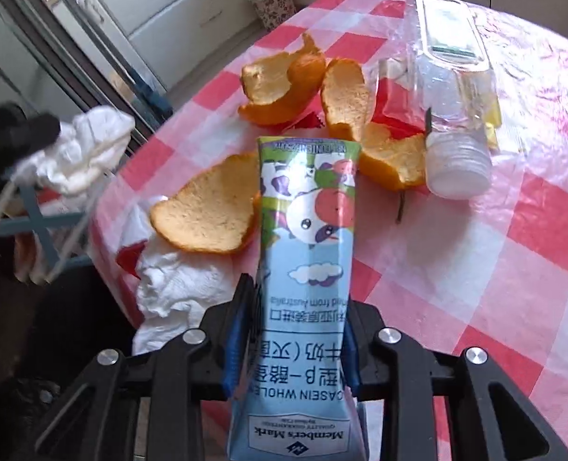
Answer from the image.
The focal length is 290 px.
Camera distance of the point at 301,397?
Around 0.080 m.
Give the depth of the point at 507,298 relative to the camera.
Around 0.117 m.
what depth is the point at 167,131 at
Around 0.281 m.
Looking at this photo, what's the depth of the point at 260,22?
Around 1.218 m.
